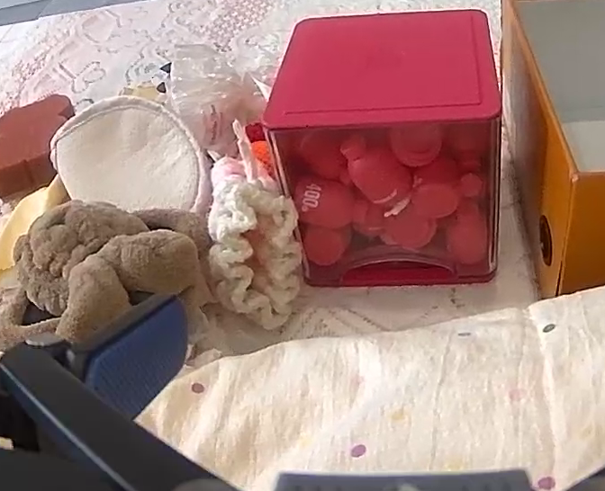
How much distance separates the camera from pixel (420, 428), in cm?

Approximately 21.6 cm.

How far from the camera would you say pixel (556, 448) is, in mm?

Estimated at 185 mm.

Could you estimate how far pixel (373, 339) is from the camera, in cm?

26.8 cm.

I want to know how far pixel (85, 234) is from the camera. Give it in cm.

Close to 34.2 cm.

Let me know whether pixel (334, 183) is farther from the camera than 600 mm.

Nope

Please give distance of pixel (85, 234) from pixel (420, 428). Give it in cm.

It's about 20.7 cm.

